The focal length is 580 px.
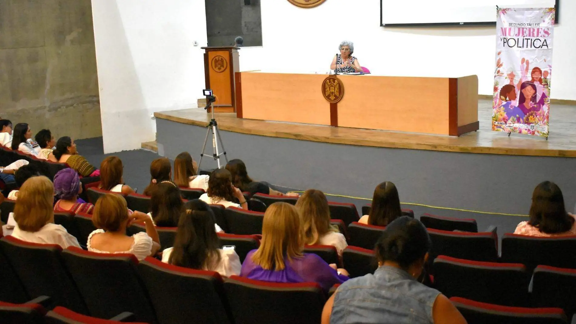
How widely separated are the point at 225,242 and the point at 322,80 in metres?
4.10

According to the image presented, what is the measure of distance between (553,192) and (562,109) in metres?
4.85

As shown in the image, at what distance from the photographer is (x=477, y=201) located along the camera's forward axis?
5.58 metres

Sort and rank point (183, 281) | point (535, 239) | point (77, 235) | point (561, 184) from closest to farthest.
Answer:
point (183, 281)
point (535, 239)
point (77, 235)
point (561, 184)

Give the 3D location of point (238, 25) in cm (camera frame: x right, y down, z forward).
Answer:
(-95, -259, 1111)

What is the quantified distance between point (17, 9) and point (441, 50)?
6502mm

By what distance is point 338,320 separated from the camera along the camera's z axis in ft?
5.99

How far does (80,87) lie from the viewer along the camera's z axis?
9.77 m

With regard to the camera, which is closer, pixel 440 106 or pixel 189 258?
pixel 189 258

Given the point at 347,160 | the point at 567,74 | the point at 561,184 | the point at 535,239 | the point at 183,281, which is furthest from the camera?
the point at 567,74

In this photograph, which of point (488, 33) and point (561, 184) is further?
point (488, 33)

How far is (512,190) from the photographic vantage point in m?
5.37

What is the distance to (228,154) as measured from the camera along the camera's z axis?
7.48 meters

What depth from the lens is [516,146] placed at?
5352mm

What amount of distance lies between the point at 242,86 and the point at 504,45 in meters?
3.43

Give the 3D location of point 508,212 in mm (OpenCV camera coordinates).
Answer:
(2053, 467, 5445)

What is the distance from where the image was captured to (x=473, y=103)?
245 inches

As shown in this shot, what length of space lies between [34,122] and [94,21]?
6.56 feet

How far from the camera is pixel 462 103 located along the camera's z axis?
604 centimetres

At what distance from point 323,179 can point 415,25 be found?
4.00m

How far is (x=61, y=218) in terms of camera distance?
3.72 meters

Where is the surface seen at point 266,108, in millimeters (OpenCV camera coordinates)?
(-283, -690, 7539)

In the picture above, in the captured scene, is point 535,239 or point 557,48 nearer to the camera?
point 535,239
